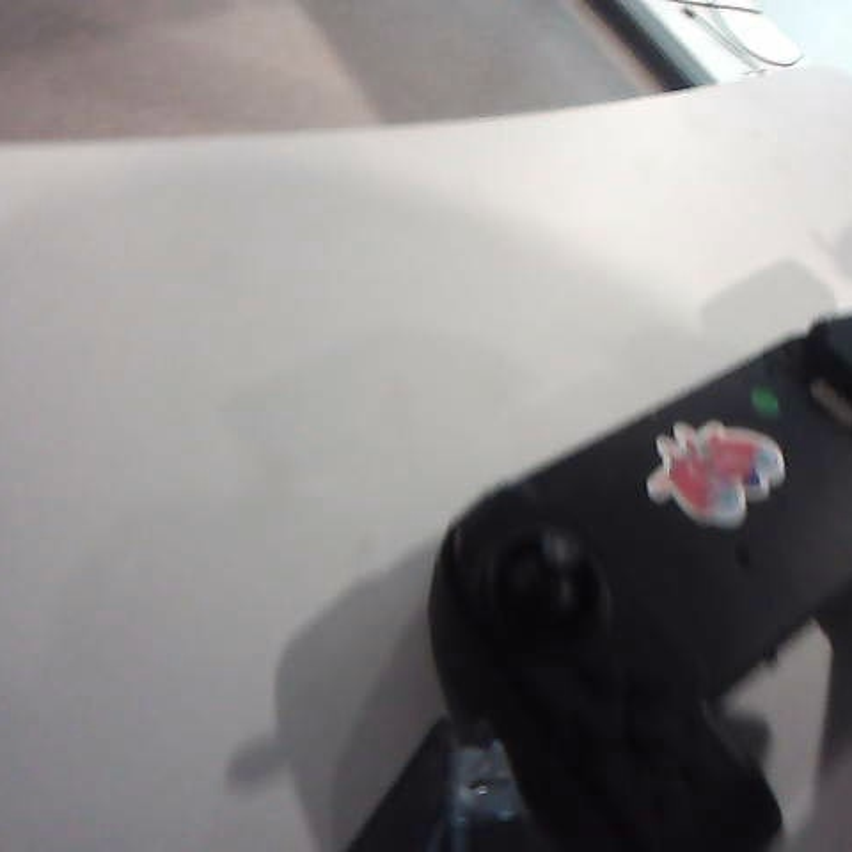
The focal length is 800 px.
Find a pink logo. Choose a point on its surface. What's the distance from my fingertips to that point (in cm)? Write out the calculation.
Where the fingertips would meet: at (458, 750), depth ≈ 9.5 cm
Pink logo: at (716, 473), depth ≈ 25.4 cm
Ahead = object depth - fingertip depth = 25.4 - 9.5 = 15.9 cm
Right of the fingertips ≈ 6.6 cm
Down from the fingertips ≈ -2.4 cm
Straight-line distance = sqrt(ahead^2 + right^2 + down^2) = sqrt(15.9^2 + 6.6^2 + (-2.4)^2) = 17.4 cm
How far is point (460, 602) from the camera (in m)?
0.203
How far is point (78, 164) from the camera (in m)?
0.274
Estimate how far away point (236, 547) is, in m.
0.221
